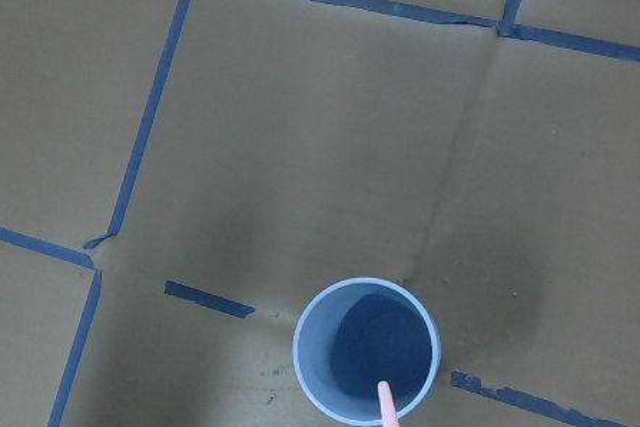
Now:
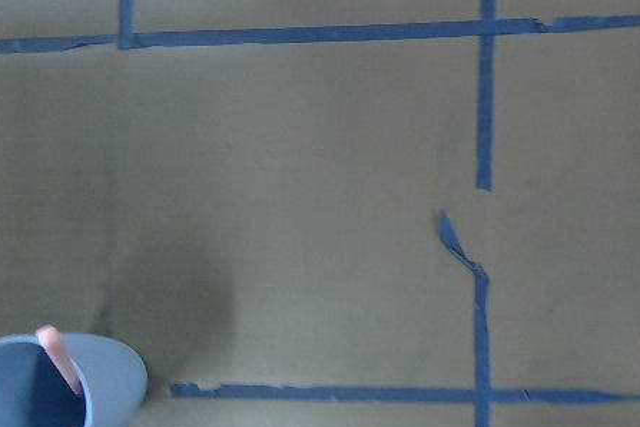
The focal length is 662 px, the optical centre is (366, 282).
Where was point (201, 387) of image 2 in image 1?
[483, 384]
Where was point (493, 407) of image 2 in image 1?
out of view
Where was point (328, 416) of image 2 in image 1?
out of view
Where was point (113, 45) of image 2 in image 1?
[491, 30]
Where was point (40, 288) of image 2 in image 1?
[351, 243]
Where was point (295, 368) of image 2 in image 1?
[588, 395]
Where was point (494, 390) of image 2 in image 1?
out of view
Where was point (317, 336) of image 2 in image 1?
[621, 369]
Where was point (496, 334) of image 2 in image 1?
out of view
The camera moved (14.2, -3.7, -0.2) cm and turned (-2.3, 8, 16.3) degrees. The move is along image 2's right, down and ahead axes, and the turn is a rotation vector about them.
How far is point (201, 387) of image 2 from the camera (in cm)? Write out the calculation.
Same point in image 1: (483, 384)
Lens distortion: small
With the camera's turn undone = (483, 384) rotated by (2.3, -8, -16.3) degrees = (410, 333)
Parallax in x = 410 − 201 = 209 px
Pixels from centre = 410 − 366 = 44 px
Depth = (focal length × move right − pixels from centre × move ahead) / parallax = (662 × 14.2 − 44 × (-0.2)) / 209 = (9400.4 − (-8.8)) / 209 = 9409.2 / 209 = 45.0 cm
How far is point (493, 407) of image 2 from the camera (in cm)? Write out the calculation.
Same point in image 1: out of view, so can't triangulate
Depth ≈ 43.3 cm
